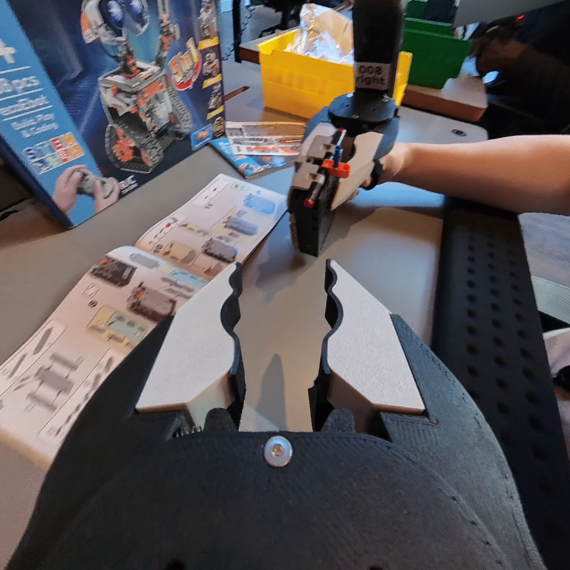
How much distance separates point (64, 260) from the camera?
0.26m

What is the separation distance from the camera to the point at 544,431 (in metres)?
0.19

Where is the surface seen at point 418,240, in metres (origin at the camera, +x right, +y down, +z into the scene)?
(0.187, -0.063, 0.335)

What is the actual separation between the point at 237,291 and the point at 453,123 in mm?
763

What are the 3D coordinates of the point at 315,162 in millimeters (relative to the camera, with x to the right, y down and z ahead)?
(25, -101, 197)

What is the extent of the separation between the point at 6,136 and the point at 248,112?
0.43 m

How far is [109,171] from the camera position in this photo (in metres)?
0.29

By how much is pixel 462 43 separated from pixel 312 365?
885 mm

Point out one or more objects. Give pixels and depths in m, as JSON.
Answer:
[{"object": "grey desk", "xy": [370, 262], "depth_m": 0.302}]

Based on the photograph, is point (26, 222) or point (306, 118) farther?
point (306, 118)

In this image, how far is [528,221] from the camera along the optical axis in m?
1.60

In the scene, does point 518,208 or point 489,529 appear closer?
point 489,529

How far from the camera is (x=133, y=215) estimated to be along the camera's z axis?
30.9 centimetres

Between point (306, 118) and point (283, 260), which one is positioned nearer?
point (283, 260)

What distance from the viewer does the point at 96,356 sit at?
0.665 ft

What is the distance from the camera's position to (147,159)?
13.11 inches

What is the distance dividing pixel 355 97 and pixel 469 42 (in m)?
0.63

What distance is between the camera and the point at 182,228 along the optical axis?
295 millimetres
